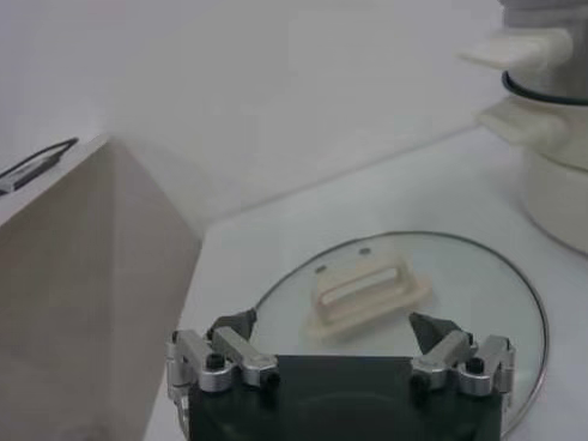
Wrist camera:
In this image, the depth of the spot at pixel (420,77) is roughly 59.2 cm.
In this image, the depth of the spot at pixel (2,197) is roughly 40.9 cm.
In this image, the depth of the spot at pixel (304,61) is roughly 58.1 cm.
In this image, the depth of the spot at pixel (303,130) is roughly 62.8 cm.
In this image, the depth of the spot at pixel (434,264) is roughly 39.6 cm.
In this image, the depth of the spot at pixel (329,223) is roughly 54.5 cm.
